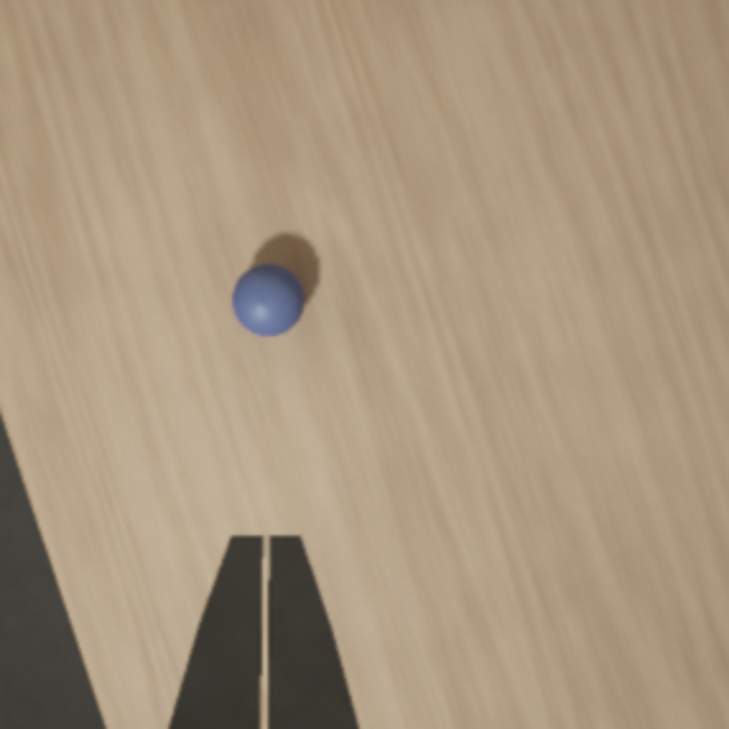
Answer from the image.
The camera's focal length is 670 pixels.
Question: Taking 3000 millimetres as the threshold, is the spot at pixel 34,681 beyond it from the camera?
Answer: No

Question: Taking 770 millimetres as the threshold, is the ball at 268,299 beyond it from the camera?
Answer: No

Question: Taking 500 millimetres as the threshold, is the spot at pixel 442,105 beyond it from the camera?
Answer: No

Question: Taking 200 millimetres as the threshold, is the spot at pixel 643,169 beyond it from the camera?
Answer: Yes

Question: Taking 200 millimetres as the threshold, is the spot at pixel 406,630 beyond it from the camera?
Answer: Yes

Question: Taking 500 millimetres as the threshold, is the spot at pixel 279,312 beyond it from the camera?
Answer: No

